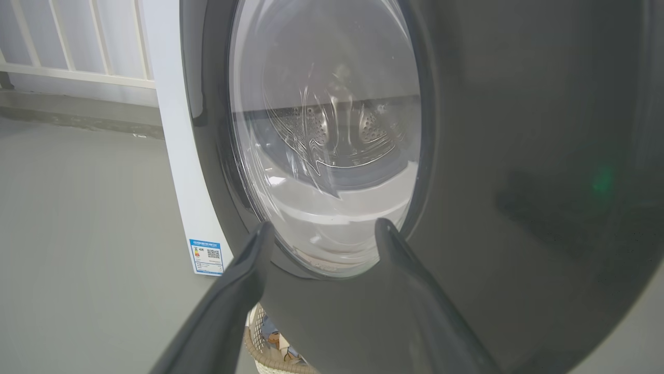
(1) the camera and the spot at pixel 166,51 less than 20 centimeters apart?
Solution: No
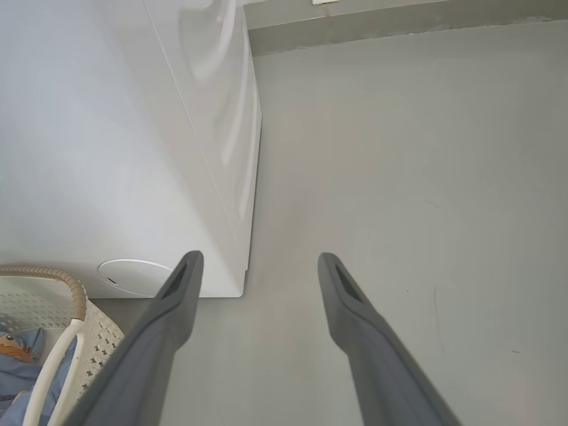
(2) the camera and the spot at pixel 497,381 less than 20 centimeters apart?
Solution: No
